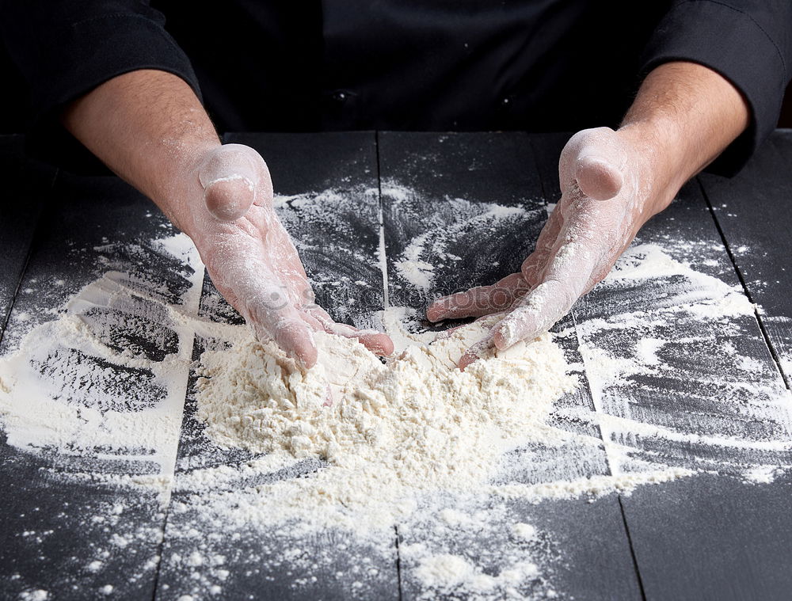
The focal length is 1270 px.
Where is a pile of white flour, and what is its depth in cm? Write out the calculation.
Location: (381, 414)
Endpoints: (200, 417), (571, 389)
Size in pixels = √((571 − 200)² + (417 − 389)²) = 372 px
Physical size ≈ 31.0 cm
Depth = focal length × physical size ÷ size in pixels = 1270 × 31.0 ÷ 372 = 105.8 cm
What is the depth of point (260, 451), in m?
1.047
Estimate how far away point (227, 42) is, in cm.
147.9
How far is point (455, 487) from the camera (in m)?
1.019
